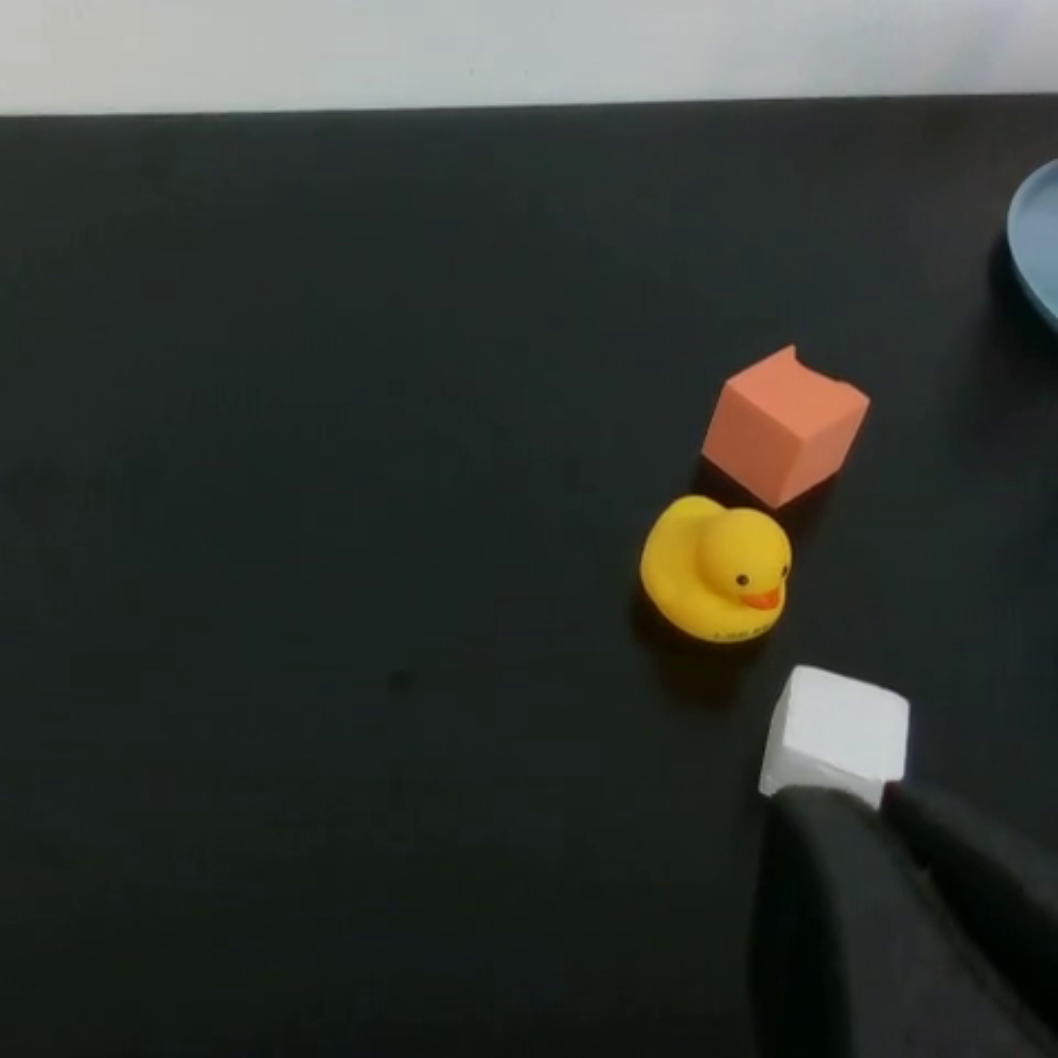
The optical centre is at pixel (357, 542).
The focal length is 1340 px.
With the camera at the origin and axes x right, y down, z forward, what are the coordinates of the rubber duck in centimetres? (12.2, 0.7, 46.2)
